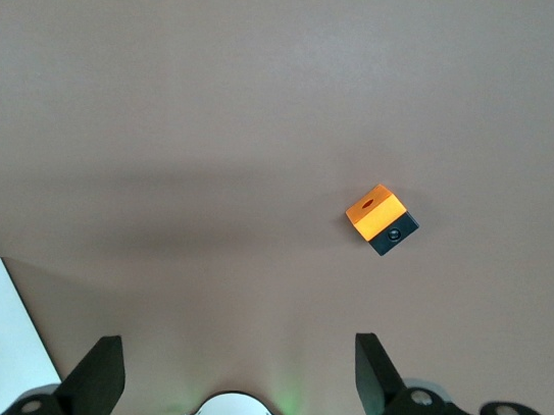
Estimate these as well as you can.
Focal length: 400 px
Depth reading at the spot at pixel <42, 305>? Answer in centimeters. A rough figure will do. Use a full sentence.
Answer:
From the lens, the spot at pixel <42, 305> is about 68 centimetres away.
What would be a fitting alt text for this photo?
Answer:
A small two-tone block sits on a plain surface, with dark gripper parts at the bottom edge of the view.
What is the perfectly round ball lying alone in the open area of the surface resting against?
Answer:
The object lying there is a small block with straight edges, not a round ball, and it isn't resting against anything.
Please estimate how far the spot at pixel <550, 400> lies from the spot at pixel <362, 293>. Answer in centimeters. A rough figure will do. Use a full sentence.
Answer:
As the crow flies, the spot at pixel <550, 400> to the spot at pixel <362, 293> is 41 centimetres.
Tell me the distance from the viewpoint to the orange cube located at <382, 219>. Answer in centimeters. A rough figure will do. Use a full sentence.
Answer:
The distance between the lens and the orange cube located at <382, 219> is 57 centimetres.
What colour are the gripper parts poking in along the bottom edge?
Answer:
Black or very dark grey
